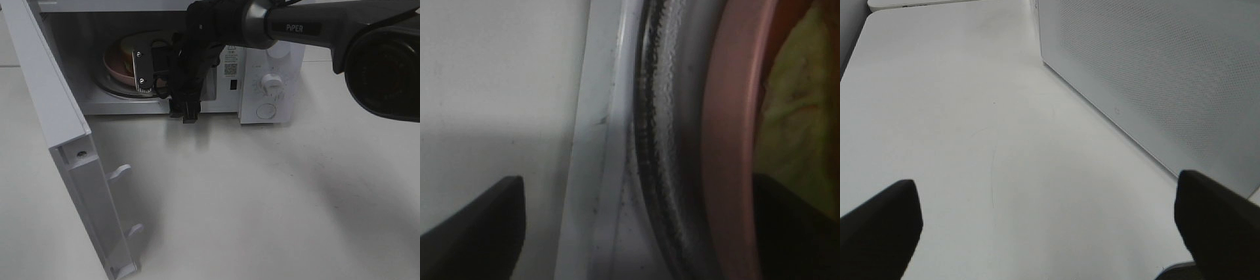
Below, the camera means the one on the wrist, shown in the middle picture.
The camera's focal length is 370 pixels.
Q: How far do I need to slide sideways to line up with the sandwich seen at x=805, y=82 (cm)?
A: 6.1 cm right, approximately.
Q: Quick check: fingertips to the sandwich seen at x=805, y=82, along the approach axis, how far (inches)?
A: About 1.0 in, forward only.
